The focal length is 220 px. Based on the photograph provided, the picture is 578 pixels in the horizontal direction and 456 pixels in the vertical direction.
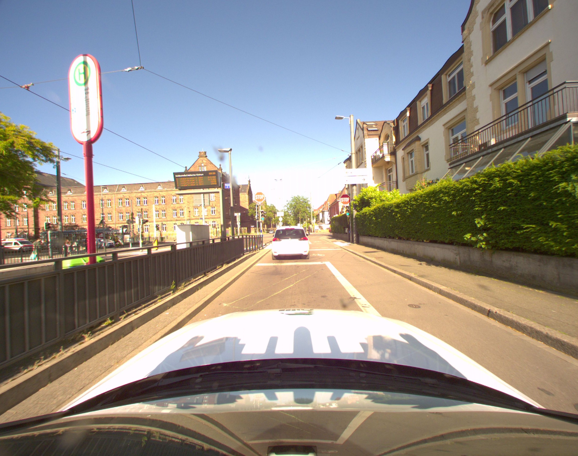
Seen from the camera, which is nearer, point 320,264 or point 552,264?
point 552,264

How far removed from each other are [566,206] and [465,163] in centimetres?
799

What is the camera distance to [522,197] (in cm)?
439

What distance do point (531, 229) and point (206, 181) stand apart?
8.74 m

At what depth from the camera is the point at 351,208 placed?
862 inches

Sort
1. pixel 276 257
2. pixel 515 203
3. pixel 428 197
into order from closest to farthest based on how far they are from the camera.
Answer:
pixel 515 203 < pixel 428 197 < pixel 276 257

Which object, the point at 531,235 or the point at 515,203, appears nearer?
the point at 531,235

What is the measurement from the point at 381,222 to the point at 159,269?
10555mm

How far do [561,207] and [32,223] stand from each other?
93396mm

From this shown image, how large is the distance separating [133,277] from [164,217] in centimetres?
6521

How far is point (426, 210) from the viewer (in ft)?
24.8

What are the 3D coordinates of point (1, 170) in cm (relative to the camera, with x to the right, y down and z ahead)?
(-2425, -464, 1798)

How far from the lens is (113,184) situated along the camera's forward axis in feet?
198

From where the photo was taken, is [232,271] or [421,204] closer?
[232,271]

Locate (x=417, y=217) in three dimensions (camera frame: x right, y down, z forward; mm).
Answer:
(4731, -341, 8253)

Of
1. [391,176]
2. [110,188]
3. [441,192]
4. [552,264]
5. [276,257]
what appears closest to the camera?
[552,264]

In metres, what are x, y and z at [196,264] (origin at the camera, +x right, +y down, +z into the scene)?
(-2.39, 0.93, 5.36)

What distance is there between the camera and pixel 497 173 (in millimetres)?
4901

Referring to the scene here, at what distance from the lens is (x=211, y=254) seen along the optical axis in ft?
20.8

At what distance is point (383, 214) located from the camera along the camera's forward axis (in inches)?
446

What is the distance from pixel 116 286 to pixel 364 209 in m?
13.1

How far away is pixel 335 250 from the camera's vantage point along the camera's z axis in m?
13.8

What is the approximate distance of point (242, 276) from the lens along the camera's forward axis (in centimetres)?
697
